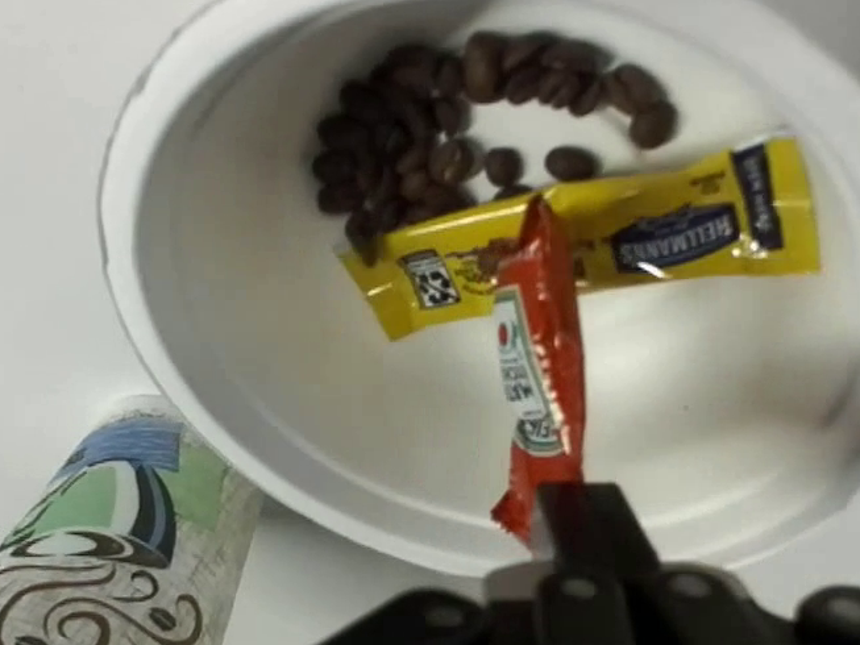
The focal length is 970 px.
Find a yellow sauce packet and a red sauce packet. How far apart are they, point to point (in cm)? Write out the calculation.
Yellow sauce packet: pixel (682, 233), depth ≈ 18.9 cm
Red sauce packet: pixel (551, 350), depth ≈ 17.1 cm
Difference across the image ≈ 3.7 cm
Depth difference = 18.9 − 17.1 = 1.8 cm
Straight-line distance = √(difference across the image² + depth difference²) = √(3.7² + 1.8²) = 4.1 cm
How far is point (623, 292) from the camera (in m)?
0.220
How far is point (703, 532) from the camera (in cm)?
22.3
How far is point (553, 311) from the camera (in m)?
0.174
